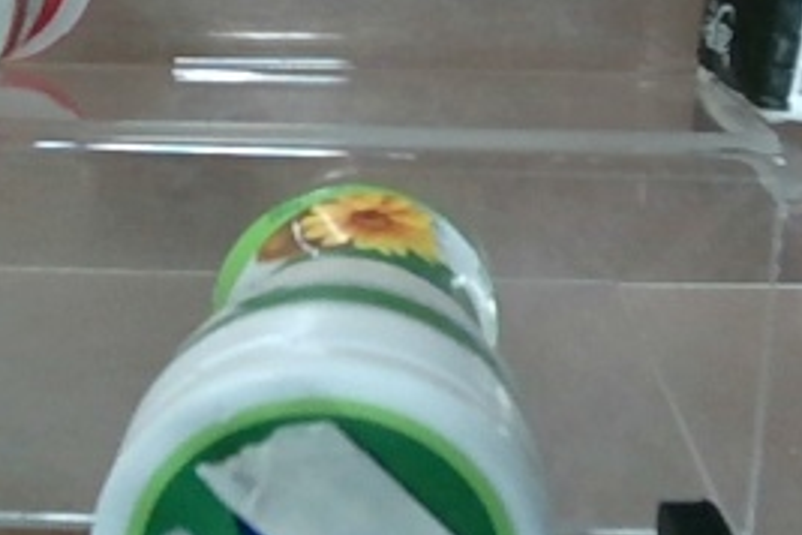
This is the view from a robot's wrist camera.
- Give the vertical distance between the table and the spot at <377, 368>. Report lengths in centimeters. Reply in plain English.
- Its height is 22.6cm.
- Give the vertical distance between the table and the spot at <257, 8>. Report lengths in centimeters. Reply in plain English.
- Its height is 0.0cm.
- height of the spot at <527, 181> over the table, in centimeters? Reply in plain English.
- Its height is 13.2cm.
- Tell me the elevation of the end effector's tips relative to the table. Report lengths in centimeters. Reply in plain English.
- The drop is 21.0cm.
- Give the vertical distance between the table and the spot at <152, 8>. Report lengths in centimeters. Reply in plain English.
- It's 0.0cm up.
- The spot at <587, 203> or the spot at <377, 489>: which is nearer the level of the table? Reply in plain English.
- It's the spot at <587, 203>.
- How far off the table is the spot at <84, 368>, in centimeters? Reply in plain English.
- Its height is 12.8cm.
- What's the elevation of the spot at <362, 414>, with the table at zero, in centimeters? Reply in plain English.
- Its height is 22.9cm.
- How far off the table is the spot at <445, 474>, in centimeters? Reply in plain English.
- Its height is 23.0cm.
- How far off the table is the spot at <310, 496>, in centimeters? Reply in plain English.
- Its height is 23.0cm.
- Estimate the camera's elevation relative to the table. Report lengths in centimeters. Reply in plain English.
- It's 35.1cm up.
